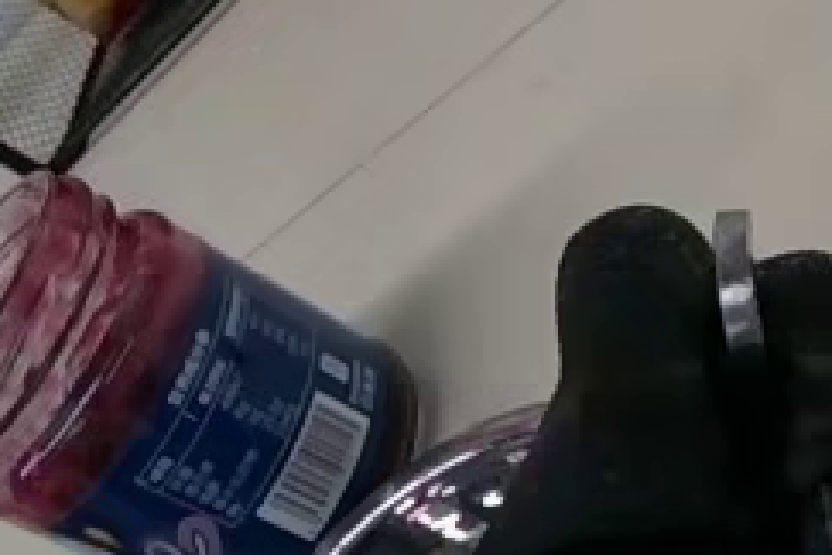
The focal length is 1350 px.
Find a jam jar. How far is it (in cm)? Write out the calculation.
Position in the image: (124, 392)
Edges: (72, 541), (233, 262)
Size in the image = √((233 - 72)² + (541 - 262)²) = 322 px
True size ≈ 5.4 cm
Depth = focal length · true size / size in the image = 1350 · 5.4 / 322 = 22.6 cm
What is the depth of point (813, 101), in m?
0.219
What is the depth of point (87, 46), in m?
0.638
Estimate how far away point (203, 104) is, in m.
0.453
